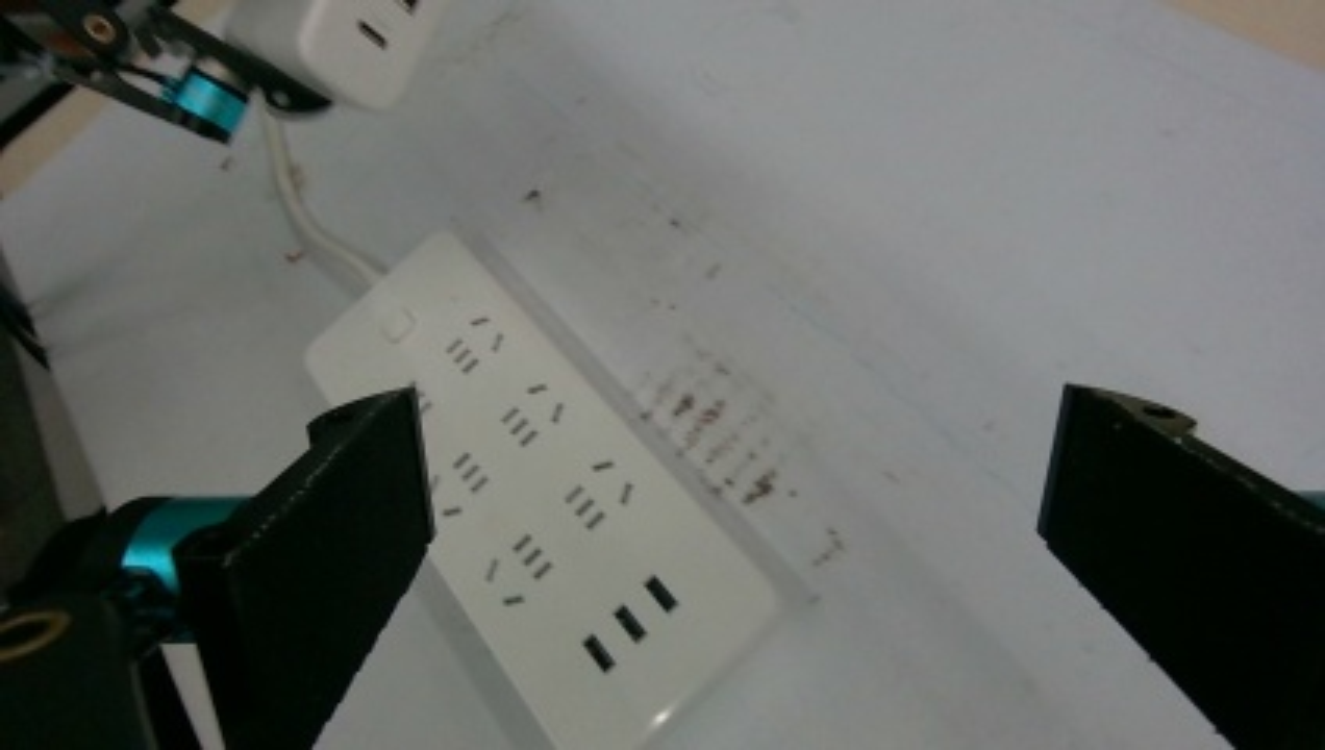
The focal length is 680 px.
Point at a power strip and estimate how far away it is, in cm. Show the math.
Location: (539, 542)
Edges: (435, 567), (627, 422)
Apparent size = √((627 - 435)² + (567 - 422)²) = 241 px
True size ≈ 8.8 cm
Depth = focal length · true size / apparent size = 680 · 8.8 / 241 = 24.8 cm
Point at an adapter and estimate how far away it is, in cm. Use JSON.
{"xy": [335, 39], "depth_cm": 16.0}
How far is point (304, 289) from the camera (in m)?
0.348
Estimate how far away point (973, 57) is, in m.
0.295
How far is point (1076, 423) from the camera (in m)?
0.093
